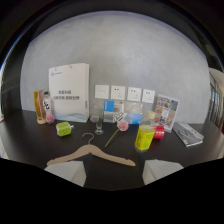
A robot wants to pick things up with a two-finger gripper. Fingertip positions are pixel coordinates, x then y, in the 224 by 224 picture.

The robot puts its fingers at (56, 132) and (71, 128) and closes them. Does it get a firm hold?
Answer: Yes

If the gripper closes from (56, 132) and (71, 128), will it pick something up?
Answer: Yes

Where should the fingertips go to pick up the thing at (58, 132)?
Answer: [[55, 132], [71, 127]]

